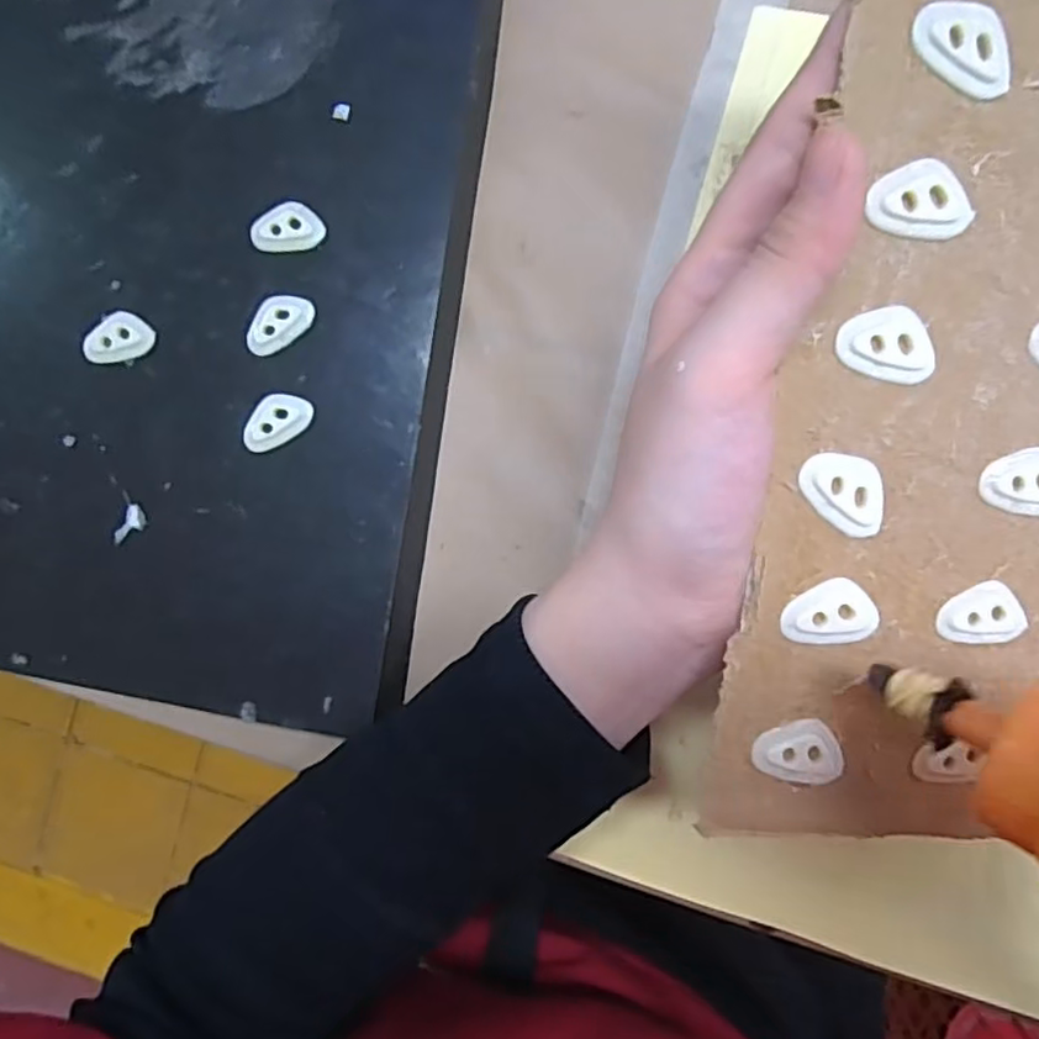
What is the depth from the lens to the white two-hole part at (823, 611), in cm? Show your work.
Edges: (779, 617), (879, 617)
Actual span parallel to the image plane ≈ 2.5 cm
Span in pixels = 879 - 779 = 100 px
Focal length ≈ 770 px
Depth = focal length · actual span / span in pixels = 770 · 2.5 / 100 = 19.2 cm
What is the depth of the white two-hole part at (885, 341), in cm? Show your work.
Edges: (834, 349), (934, 349)
Actual span parallel to the image plane ≈ 2.4 cm
Span in pixels = 934 - 834 = 100 px
Depth = focal length · actual span / span in pixels = 770 · 2.4 / 100 = 18.5 cm
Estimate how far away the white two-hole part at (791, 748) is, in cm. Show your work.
Edges: (750, 752), (842, 753)
Actual span parallel to the image plane ≈ 2.4 cm
Span in pixels = √((842 - 750)² + (753 - 752)²) = 92 px
Depth = focal length · actual span / span in pixels = 770 · 2.4 / 92 = 20.1 cm
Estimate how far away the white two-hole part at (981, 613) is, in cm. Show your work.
Edges: (935, 620), (1028, 620)
Actual span parallel to the image plane ≈ 2.4 cm
Span in pixels = 1028 - 935 = 93 px
Depth = focal length · actual span / span in pixels = 770 · 2.4 / 93 = 19.9 cm
